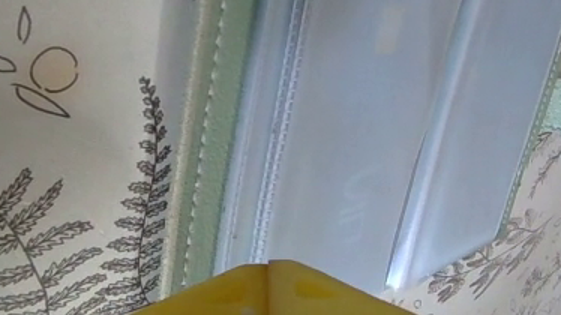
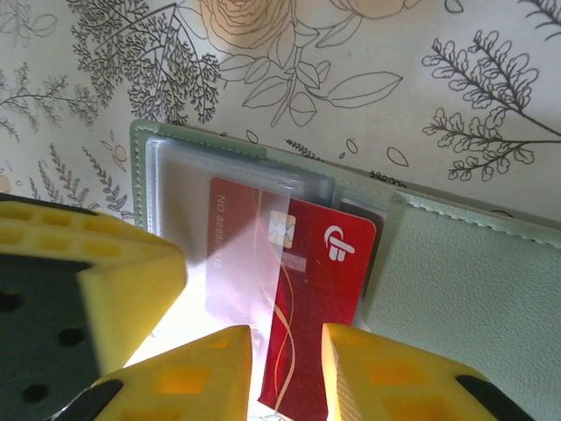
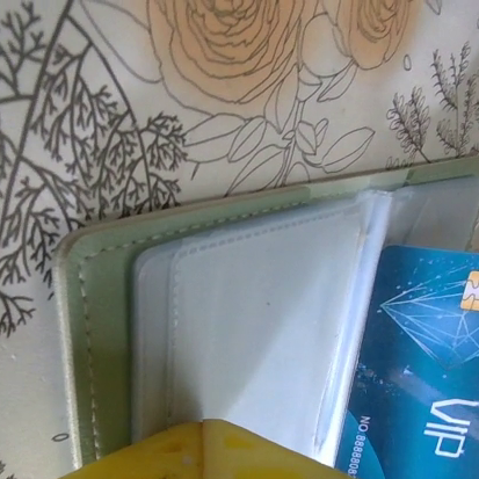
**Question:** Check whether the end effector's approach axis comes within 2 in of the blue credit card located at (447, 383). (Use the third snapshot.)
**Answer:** no

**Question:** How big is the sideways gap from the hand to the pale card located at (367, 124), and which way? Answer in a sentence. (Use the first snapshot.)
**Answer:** The left/right displacement of the pale card located at (367, 124) relative to the tool tip is 0.9 in right.

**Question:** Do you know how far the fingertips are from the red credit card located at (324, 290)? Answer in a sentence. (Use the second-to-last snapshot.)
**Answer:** Measured from the fingertips, the red credit card located at (324, 290) is 0.8 in away.

